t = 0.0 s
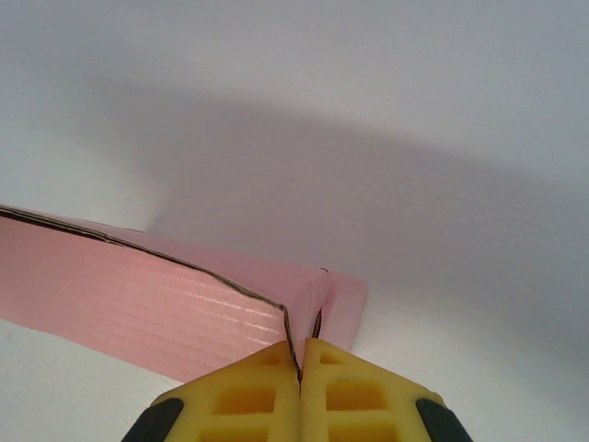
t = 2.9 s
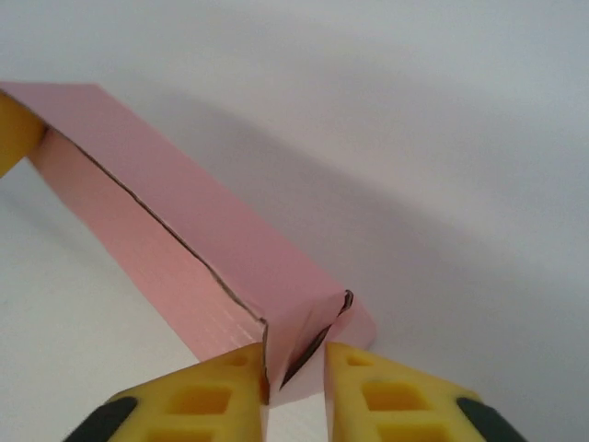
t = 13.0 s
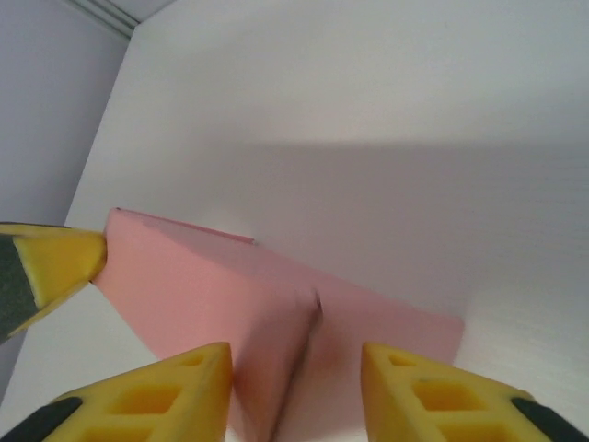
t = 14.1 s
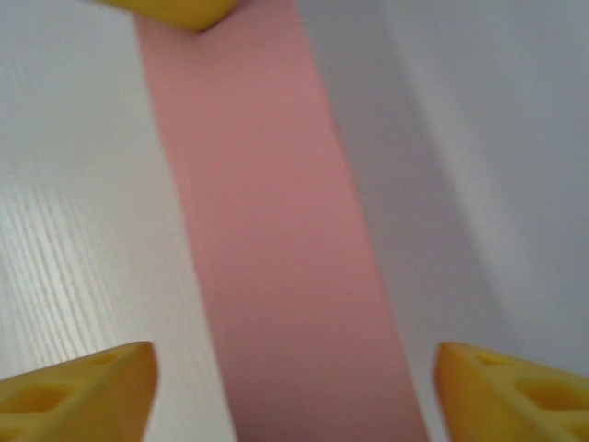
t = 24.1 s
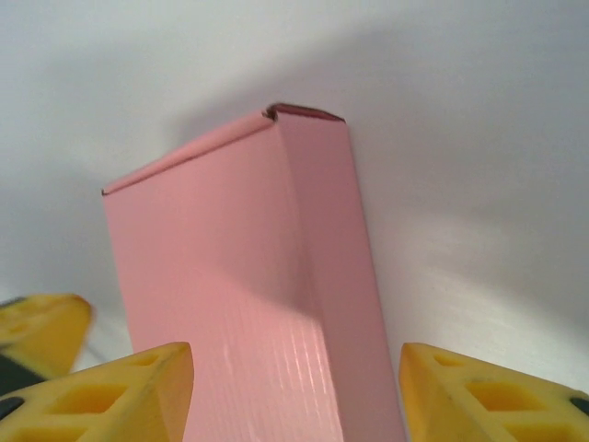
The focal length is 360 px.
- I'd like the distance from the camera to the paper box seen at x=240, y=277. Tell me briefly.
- The camera is 113 mm from the paper box seen at x=240, y=277.
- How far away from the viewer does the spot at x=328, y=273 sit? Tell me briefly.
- It's about 105 mm away.
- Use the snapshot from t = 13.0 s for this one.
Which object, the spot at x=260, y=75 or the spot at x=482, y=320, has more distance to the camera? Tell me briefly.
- The spot at x=260, y=75, it's more distant.
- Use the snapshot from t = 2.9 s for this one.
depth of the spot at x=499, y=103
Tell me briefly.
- About 232 mm.
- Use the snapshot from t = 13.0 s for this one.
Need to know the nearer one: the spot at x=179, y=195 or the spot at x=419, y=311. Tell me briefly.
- The closer one is the spot at x=419, y=311.
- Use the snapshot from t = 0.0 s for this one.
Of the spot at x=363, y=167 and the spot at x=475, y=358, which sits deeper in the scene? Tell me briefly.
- The spot at x=363, y=167.
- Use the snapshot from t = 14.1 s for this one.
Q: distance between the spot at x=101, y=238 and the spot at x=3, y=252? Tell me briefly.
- Around 46 mm.
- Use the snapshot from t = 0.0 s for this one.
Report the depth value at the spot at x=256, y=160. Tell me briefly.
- It's about 232 mm away.
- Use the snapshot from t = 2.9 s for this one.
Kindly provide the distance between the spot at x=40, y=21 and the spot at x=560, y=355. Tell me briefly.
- It comes to 539 mm.
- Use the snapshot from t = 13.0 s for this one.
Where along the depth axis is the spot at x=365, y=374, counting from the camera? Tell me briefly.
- 88 mm.
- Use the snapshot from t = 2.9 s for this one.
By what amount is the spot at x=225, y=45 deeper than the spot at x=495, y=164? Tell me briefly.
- 96 mm farther.
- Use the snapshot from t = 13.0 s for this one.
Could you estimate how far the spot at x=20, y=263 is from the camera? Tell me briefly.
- I'd estimate 163 mm.
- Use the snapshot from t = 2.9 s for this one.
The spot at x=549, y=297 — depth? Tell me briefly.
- Roughly 178 mm from the viewpoint.
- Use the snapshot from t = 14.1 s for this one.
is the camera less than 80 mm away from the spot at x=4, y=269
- No.
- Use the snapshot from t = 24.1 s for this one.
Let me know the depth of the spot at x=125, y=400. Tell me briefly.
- About 64 mm.
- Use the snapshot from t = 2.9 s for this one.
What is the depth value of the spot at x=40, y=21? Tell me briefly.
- Around 389 mm.
